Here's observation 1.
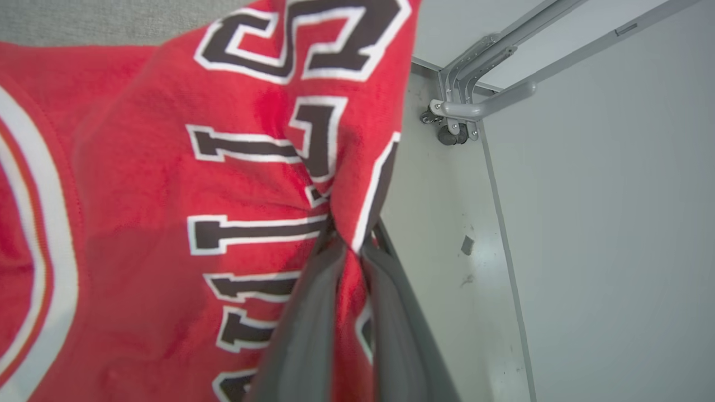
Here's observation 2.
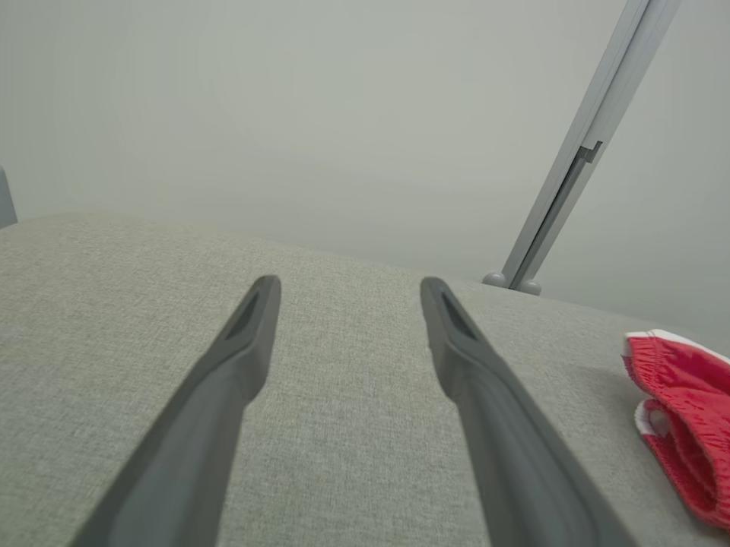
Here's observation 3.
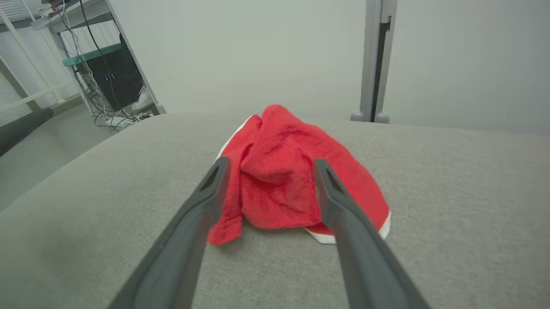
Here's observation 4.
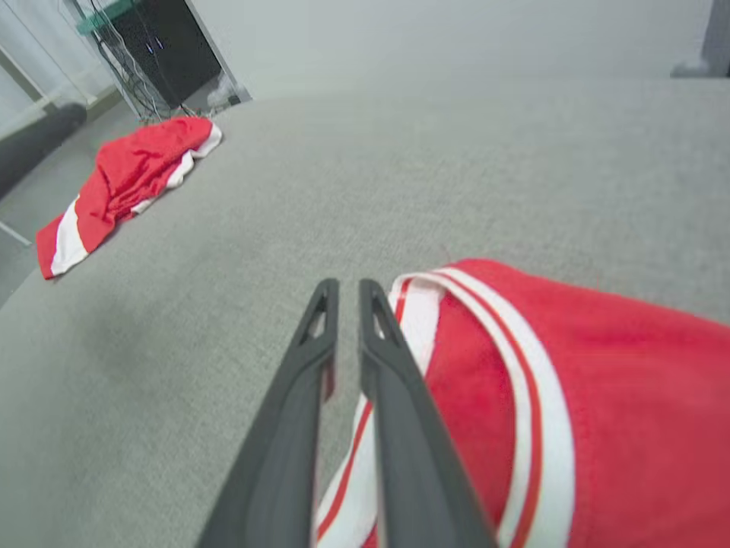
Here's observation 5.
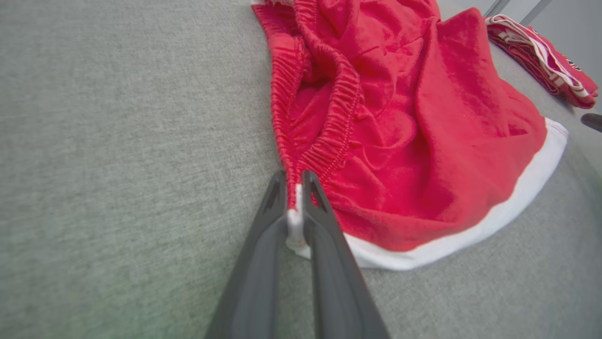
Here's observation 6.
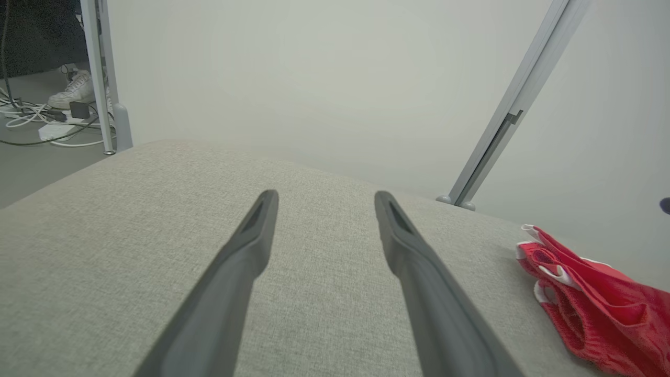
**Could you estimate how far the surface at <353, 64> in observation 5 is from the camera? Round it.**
Close to 13 centimeters.

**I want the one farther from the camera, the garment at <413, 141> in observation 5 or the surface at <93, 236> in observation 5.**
The garment at <413, 141> in observation 5 sits farther back.

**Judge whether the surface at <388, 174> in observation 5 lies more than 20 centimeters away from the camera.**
nope

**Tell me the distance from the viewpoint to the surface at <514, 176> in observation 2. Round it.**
Roughly 60 centimeters from the viewpoint.

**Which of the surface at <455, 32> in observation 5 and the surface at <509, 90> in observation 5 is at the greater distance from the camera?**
The surface at <509, 90> in observation 5 is the more distant one.

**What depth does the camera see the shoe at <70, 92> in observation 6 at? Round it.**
103 centimeters, roughly.

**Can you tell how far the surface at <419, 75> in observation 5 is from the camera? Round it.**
Close to 17 centimeters.

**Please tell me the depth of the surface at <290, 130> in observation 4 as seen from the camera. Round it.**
It's about 40 centimeters away.

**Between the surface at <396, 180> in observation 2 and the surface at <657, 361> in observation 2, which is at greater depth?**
The surface at <396, 180> in observation 2, it's more distant.

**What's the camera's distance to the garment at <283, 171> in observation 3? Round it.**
The garment at <283, 171> in observation 3 sits about 19 centimeters away.

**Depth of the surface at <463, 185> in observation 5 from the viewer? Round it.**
Looks like 11 centimeters.

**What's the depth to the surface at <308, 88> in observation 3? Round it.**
That's 68 centimeters.

